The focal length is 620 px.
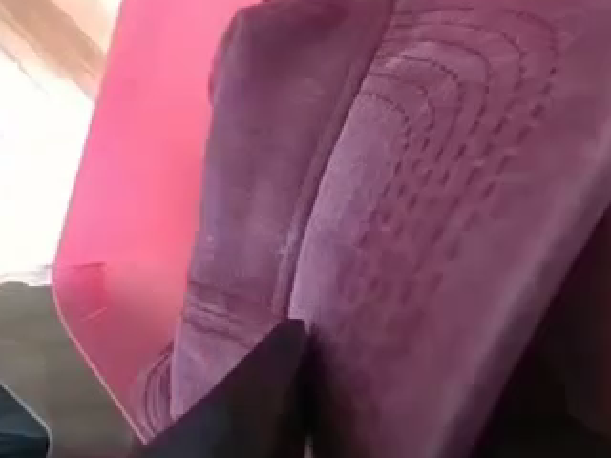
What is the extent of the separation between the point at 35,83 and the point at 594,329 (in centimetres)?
32.6

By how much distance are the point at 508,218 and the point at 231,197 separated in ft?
0.22

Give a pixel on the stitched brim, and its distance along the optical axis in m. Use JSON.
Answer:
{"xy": [346, 334], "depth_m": 0.091}

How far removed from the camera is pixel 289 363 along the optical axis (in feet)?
0.28

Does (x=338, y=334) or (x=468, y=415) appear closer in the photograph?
(x=468, y=415)

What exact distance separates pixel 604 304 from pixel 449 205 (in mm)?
34

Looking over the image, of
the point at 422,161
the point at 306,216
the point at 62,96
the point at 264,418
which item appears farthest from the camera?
the point at 62,96

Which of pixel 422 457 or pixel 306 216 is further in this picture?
pixel 306 216

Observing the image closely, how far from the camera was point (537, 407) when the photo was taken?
0.239 feet

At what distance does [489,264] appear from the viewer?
7.7cm

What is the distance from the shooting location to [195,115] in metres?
0.25

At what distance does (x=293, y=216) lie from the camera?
0.388 feet

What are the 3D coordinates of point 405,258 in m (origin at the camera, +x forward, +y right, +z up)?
(0.087, 0.014, -0.004)

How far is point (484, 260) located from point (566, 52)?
0.101 ft

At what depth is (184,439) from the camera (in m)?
0.06

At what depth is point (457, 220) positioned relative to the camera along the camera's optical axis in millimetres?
83

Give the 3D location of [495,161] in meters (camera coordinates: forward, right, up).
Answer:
(0.083, 0.025, 0.009)

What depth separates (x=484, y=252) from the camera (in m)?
0.08
